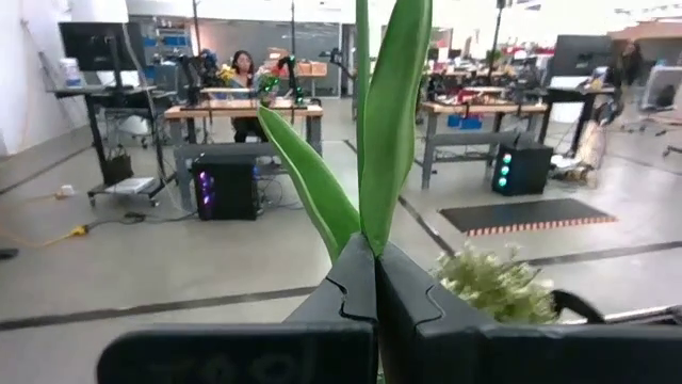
From point (425, 267), how far is point (32, 47) in metres? Round it.
Looks like 5.2 m.
So which is further, point (32, 47) or point (376, 85)?
Point (32, 47), by depth.
need distance point (387, 120) to point (47, 267)
(Unit: metres) Round it.
Estimated: 2.7 m.
Can you see whether point (191, 171) or point (425, 267) is farther from the camera?
It's point (191, 171).
Is point (387, 120) at a shallower depth than point (47, 267)?
yep
distance point (191, 171) and point (376, 85)
(Unit: metres) Round it.
Estimated: 2.7 m.
In this picture, how far from the camera is point (168, 278) in metres? Round it.
About 2.0 m from the camera.
